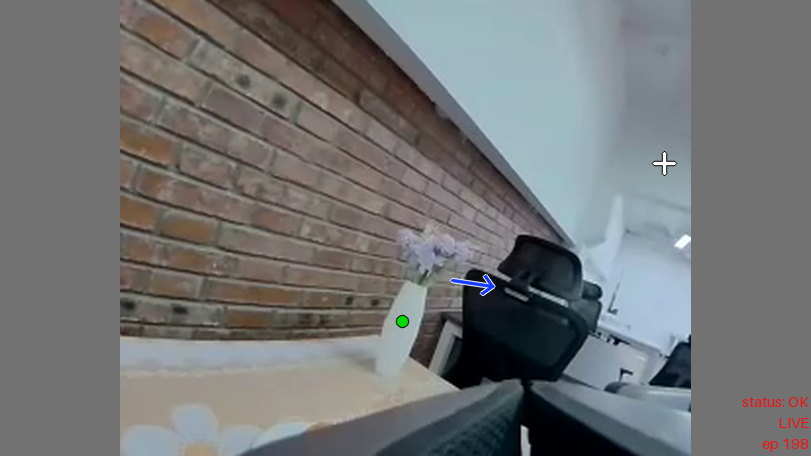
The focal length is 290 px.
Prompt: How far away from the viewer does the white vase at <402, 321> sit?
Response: 631 mm

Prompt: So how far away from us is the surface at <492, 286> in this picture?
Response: 1043 mm

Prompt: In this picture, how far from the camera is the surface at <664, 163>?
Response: 2057 mm

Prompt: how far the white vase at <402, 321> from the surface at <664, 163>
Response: 2946 mm

